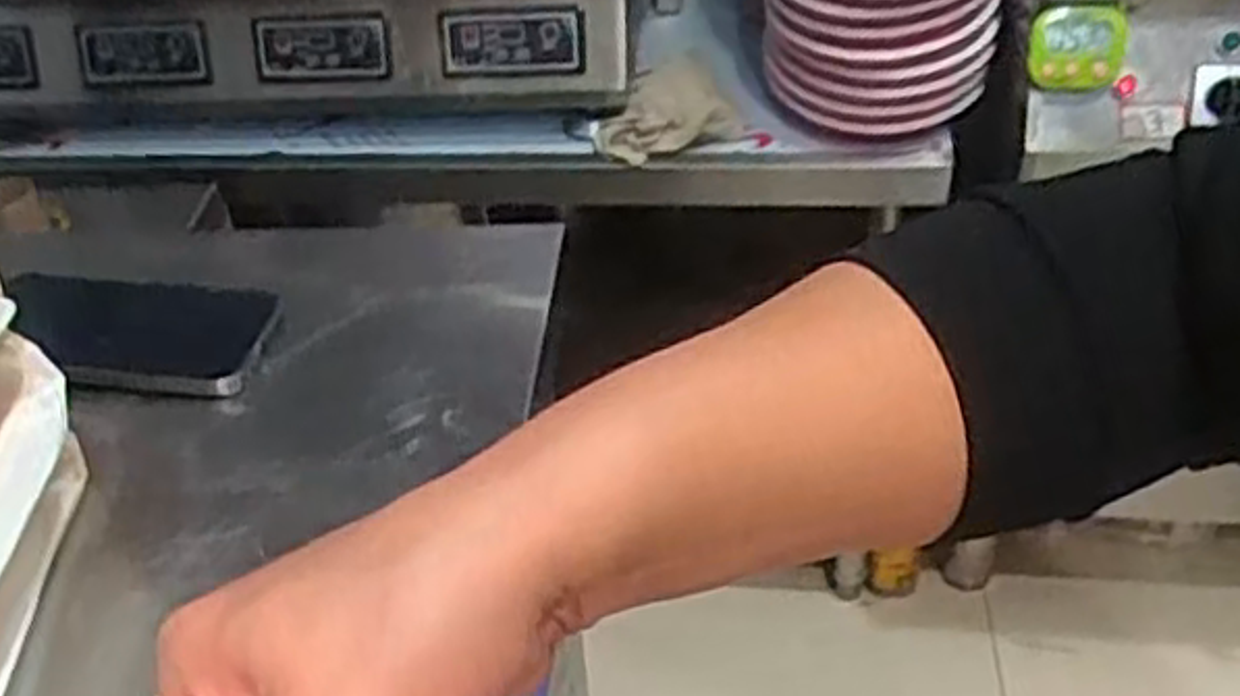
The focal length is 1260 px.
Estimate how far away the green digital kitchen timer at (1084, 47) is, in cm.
96.5
